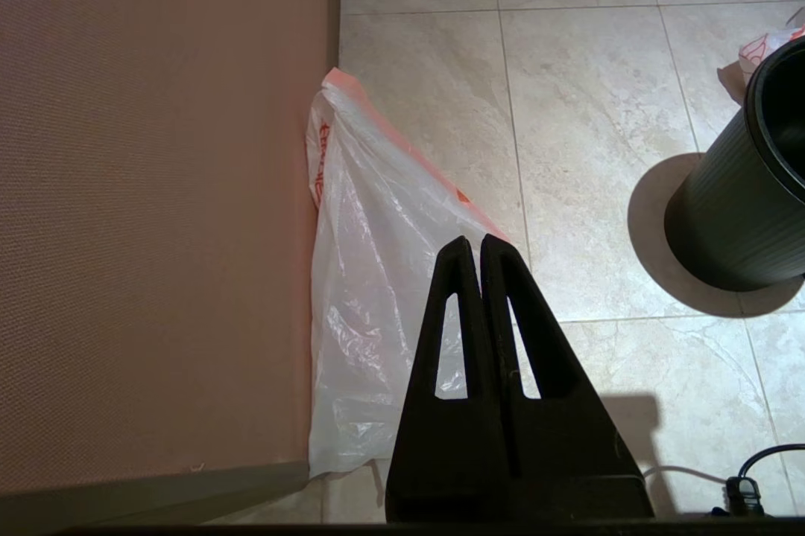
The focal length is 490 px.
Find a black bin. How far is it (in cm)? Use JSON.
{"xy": [791, 198], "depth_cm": 48.8}
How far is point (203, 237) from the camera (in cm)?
30.5
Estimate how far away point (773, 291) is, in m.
0.726
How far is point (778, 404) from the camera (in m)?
0.672
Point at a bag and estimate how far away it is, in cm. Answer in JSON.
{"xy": [393, 211], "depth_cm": 53.1}
